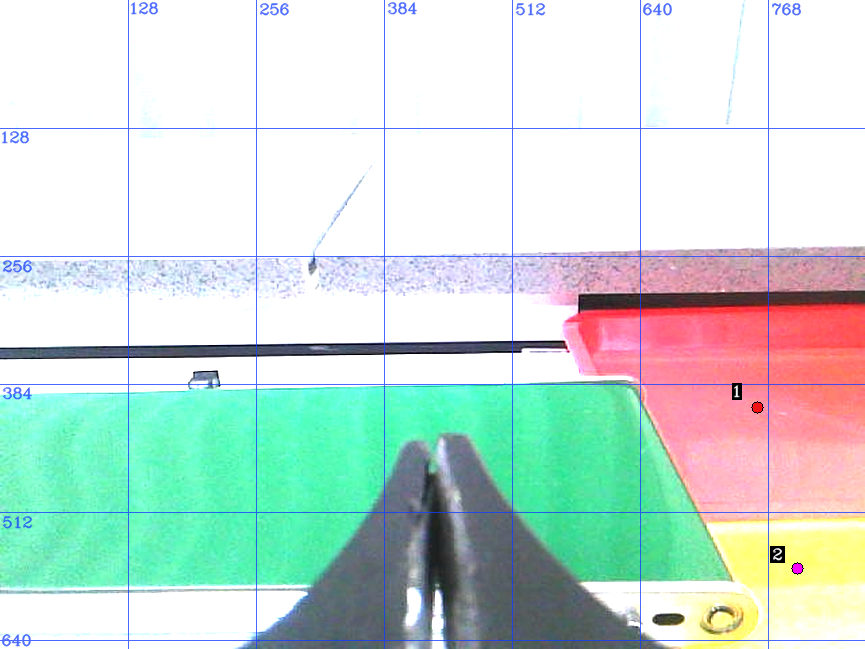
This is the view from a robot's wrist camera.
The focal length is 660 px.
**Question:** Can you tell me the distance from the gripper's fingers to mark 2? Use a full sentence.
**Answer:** The straight-line distance between the gripper tips and mark 2 is 27.6 cm.

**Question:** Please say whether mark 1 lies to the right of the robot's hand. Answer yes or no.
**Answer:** Yes.

